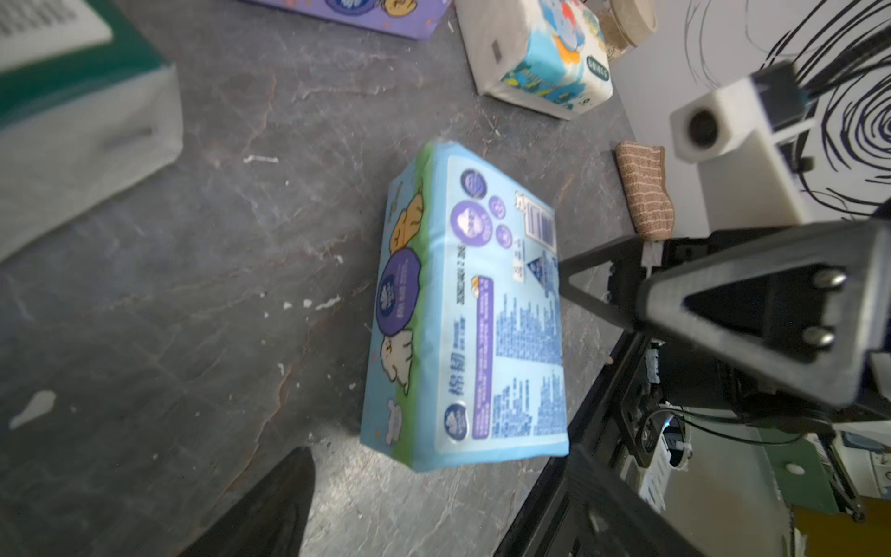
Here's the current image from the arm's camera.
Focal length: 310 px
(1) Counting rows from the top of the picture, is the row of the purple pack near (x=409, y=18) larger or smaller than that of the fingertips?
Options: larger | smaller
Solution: smaller
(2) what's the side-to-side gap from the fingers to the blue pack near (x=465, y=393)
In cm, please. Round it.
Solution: Right by 1 cm.
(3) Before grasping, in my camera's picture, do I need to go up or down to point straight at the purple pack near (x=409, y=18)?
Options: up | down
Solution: up
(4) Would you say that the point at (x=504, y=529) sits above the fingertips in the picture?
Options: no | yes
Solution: no
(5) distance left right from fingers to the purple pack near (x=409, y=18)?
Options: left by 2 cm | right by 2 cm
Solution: left by 2 cm
